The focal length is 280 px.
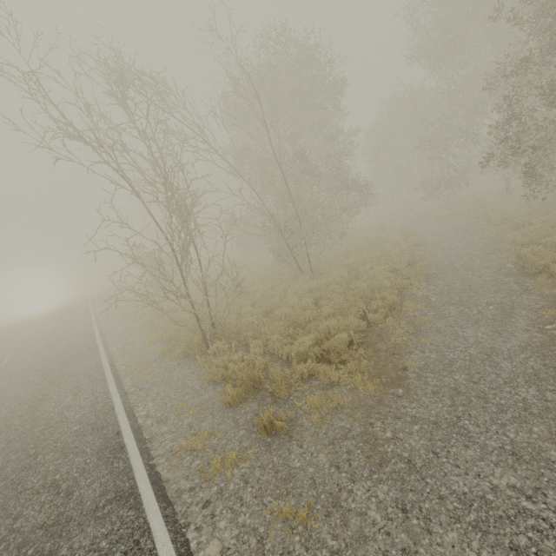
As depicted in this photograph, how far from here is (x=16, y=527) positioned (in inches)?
168

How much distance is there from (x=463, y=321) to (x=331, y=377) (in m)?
3.95

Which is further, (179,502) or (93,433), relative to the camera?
(93,433)

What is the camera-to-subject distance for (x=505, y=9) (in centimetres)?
1596

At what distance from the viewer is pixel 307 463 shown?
4.33 meters

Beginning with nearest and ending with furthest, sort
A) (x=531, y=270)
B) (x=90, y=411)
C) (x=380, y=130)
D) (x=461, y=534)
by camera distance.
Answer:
(x=461, y=534) → (x=90, y=411) → (x=531, y=270) → (x=380, y=130)

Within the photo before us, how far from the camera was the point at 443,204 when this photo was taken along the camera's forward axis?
2327cm

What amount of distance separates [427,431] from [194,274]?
19.6 m

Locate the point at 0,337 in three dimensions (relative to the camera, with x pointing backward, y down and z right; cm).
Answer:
(-1827, 391, -1824)

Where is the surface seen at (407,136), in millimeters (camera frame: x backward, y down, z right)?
(-27500, -13965, 12762)

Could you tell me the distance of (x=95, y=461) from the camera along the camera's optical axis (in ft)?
17.2

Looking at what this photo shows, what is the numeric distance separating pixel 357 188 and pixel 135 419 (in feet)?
60.1

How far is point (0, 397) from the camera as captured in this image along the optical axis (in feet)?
29.5

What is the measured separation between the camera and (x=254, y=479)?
169 inches

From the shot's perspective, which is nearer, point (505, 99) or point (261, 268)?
point (505, 99)

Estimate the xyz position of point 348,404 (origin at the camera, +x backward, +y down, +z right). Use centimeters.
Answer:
(-533, 242, 136)

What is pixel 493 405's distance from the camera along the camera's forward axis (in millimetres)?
4699

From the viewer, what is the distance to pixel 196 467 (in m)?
4.78

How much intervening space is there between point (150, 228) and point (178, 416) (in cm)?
3410

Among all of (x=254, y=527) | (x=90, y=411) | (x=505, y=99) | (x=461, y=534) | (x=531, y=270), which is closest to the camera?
(x=461, y=534)

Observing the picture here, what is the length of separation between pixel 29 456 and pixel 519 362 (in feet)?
33.3

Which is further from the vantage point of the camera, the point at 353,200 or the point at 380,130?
the point at 380,130

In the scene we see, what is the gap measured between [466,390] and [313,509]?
3.50 metres
